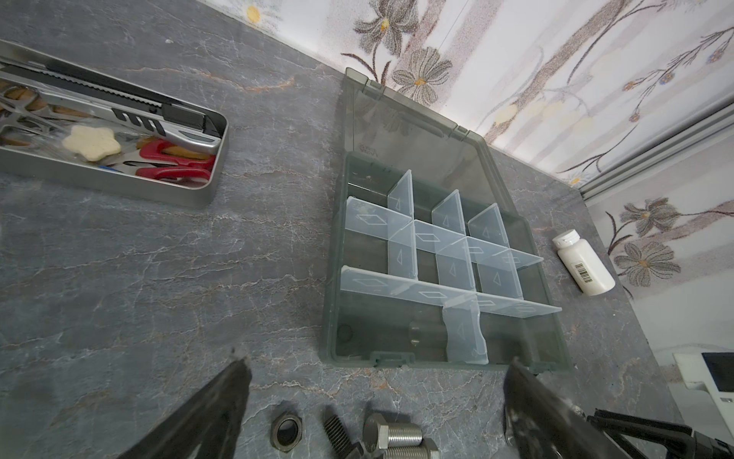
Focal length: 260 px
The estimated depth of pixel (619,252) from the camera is 646 millimetres.
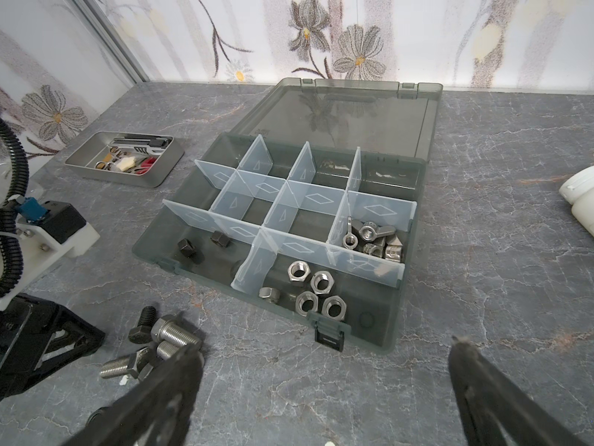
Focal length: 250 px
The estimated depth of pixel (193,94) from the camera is 596 millimetres.
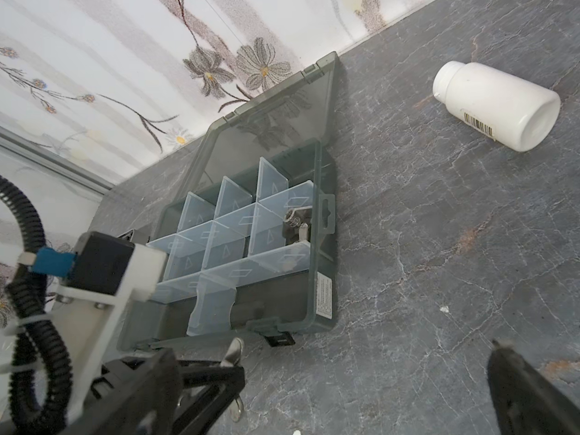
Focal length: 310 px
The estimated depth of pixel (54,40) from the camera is 593 millimetres.
